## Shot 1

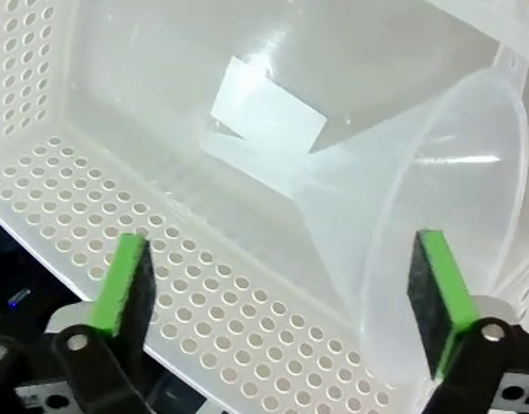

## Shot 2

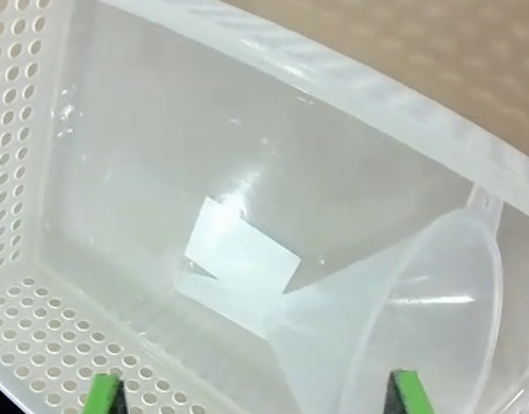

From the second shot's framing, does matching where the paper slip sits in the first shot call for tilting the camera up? no
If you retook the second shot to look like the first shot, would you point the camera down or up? down
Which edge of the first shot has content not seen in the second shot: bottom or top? bottom
